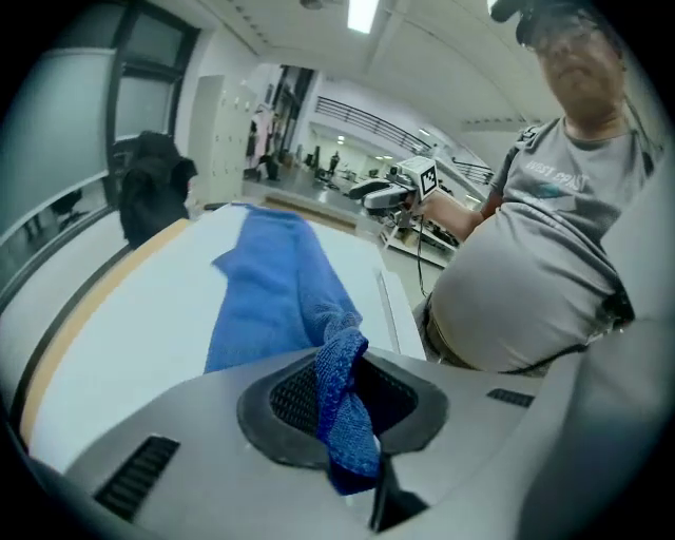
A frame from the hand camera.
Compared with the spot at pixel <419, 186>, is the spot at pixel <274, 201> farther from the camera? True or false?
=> True
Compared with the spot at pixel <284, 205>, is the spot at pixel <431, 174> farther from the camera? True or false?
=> False
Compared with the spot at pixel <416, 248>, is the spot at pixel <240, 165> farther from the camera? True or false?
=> False
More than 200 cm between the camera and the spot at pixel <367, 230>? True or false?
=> True
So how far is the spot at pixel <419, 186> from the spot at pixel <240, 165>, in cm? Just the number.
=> 295
